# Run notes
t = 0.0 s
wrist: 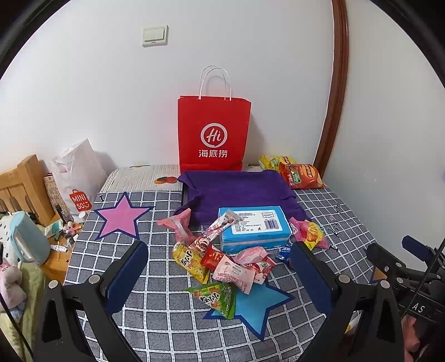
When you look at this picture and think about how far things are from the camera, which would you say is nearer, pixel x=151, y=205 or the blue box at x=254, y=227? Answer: blue box at x=254, y=227
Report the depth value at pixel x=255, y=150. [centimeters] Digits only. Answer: 71.9
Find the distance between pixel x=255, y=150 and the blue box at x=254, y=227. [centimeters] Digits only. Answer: 45.4
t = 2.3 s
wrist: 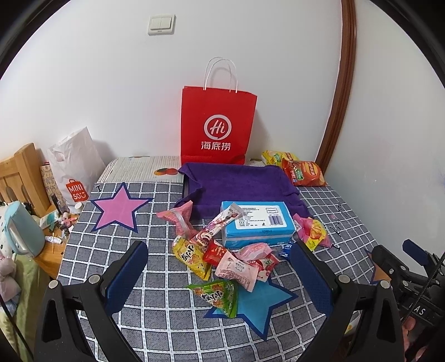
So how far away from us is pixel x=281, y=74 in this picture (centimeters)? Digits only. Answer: 51.5
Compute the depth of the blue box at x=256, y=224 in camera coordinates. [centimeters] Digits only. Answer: 34.0
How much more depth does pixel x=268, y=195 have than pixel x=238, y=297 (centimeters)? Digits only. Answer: 25.5
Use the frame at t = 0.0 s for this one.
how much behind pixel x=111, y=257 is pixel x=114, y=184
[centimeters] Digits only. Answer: 22.3
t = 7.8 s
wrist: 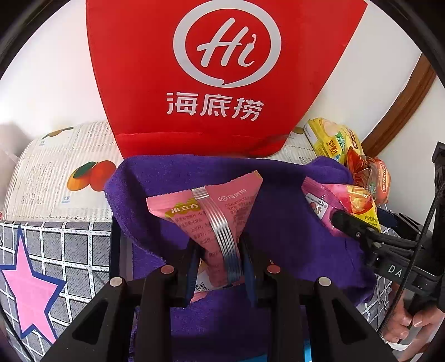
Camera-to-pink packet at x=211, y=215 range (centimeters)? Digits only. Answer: 9.6
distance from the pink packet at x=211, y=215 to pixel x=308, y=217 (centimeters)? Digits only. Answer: 17.6
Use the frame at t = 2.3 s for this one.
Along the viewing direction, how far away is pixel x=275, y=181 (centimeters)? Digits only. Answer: 55.7
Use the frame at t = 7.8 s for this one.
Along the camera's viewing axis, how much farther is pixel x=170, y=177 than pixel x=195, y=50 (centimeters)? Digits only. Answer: 8.2
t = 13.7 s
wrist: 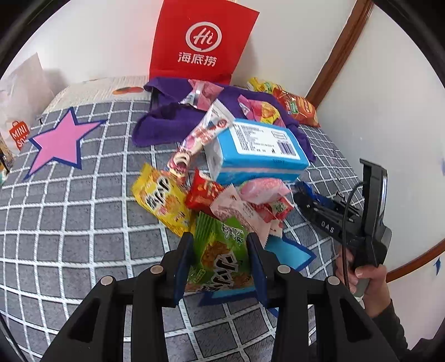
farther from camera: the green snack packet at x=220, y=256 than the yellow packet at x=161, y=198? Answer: Nope
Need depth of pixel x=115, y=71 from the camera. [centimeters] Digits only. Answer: 34.3
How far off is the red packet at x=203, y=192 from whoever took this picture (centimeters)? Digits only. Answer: 18.5
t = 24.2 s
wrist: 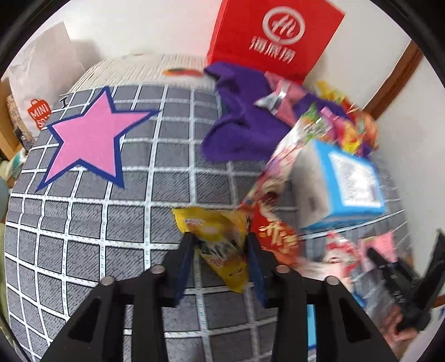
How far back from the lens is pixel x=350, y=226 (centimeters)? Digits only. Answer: 19.6
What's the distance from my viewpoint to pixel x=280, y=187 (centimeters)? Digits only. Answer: 16.0
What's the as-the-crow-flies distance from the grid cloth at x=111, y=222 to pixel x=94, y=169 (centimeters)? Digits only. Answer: 6.6
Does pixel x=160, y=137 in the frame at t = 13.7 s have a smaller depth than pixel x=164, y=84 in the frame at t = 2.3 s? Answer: Yep
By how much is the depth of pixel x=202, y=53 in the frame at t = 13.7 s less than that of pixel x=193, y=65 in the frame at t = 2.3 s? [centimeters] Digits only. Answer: 14.8
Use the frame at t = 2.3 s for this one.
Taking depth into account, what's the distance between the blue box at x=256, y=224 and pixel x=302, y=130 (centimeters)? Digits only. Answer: 58.7
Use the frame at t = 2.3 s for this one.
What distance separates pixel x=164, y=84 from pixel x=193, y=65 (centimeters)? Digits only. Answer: 11.9
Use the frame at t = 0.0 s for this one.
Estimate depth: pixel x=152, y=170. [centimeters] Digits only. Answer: 62.1
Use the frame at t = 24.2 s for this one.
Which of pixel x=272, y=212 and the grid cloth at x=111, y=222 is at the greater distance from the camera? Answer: pixel x=272, y=212
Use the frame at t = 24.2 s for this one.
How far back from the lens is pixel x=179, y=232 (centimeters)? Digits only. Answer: 14.5
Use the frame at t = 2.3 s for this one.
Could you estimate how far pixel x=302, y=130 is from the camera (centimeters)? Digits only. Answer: 69.2
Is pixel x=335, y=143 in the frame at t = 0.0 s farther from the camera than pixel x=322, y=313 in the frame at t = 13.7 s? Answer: Yep
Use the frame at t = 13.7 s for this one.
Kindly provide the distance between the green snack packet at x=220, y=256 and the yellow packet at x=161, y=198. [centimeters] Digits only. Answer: 8.7
